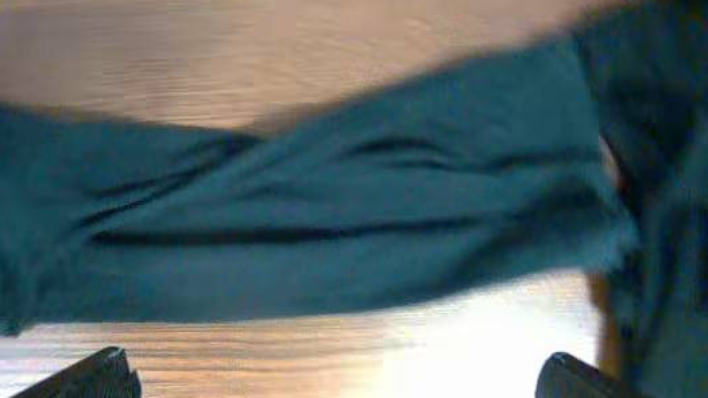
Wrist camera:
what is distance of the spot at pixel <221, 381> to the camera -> 30.2 centimetres
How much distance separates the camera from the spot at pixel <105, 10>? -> 31.2 centimetres
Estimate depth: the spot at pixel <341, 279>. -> 30.5 centimetres
